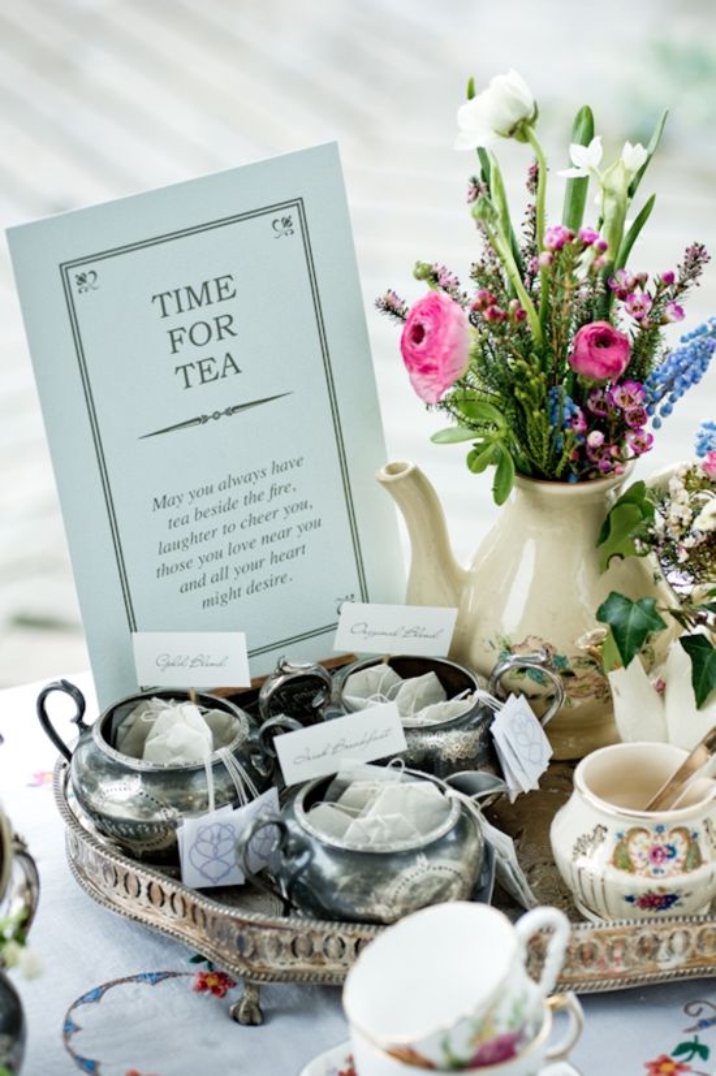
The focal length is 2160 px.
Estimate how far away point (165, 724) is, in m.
1.234
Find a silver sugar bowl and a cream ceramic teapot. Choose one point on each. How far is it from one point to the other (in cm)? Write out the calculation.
Silver sugar bowl: pixel (359, 871), depth ≈ 111.7 cm
Cream ceramic teapot: pixel (526, 590), depth ≈ 130.6 cm
Gap in the image plane ≈ 17.4 cm
Depth gap = 130.6 - 111.7 = 18.9 cm
Total distance = sqrt(gap in the image plane^2 + depth gap^2) = sqrt(17.4^2 + 18.9^2) = 25.7 cm
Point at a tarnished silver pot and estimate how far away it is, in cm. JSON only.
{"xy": [423, 737], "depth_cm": 122.0}
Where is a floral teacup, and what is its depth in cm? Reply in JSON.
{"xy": [453, 982], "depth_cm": 100.1}
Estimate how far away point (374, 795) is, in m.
1.166
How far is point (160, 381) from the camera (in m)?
1.298
